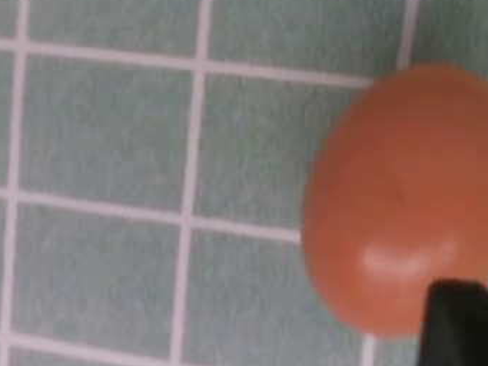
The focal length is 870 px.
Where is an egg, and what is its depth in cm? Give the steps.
Pixel: (414, 193)
Opposite edges: (349, 325), (475, 75)
Size in pixels = √((475 - 349)² + (325 - 75)²) = 280 px
Actual size ≈ 5.8 cm
Depth = focal length × actual size / size in pixels = 870 × 5.8 / 280 = 18.0 cm
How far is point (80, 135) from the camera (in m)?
0.230
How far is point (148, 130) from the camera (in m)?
0.225
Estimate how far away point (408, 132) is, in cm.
17.2
